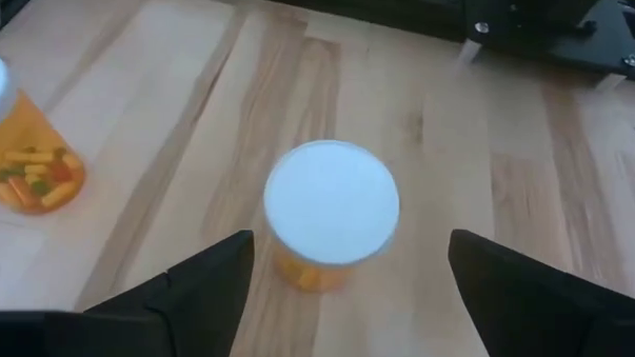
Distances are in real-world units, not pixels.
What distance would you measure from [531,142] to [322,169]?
17.8cm

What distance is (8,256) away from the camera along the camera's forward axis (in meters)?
0.156

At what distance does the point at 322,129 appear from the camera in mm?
211

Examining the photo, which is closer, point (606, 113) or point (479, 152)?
point (479, 152)

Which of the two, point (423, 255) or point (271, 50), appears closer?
point (423, 255)

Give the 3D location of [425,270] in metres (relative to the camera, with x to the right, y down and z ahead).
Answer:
(0.056, 0.047, 0.173)

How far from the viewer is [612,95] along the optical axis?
0.255 metres

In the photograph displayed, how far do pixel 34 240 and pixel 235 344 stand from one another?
0.357 feet

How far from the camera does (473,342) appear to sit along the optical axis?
15.8 cm

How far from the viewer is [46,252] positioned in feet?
0.520

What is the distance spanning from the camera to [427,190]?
7.73 inches

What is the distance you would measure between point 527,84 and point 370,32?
124 millimetres

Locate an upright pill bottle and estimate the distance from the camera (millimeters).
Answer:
(332, 212), 109 millimeters

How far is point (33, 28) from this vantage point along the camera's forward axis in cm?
22.7

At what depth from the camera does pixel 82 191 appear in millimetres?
175

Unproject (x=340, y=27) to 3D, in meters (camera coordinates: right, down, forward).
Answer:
(0.018, -0.115, 0.260)

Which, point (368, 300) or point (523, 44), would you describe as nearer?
point (368, 300)

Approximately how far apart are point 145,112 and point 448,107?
0.637 feet
